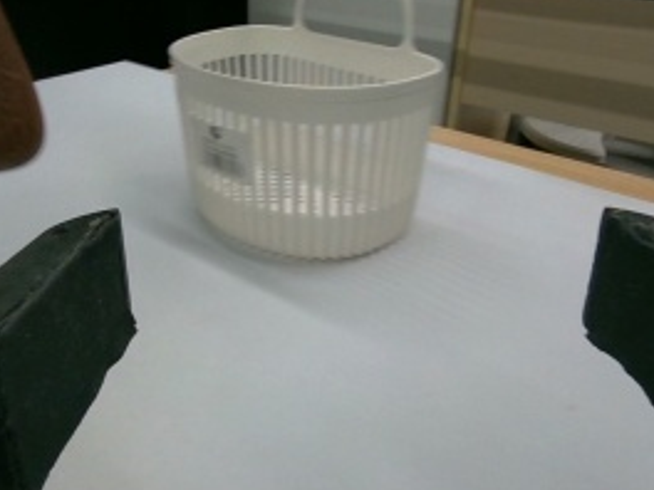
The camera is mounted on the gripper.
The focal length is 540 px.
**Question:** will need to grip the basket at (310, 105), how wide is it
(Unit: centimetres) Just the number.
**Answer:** 15.2

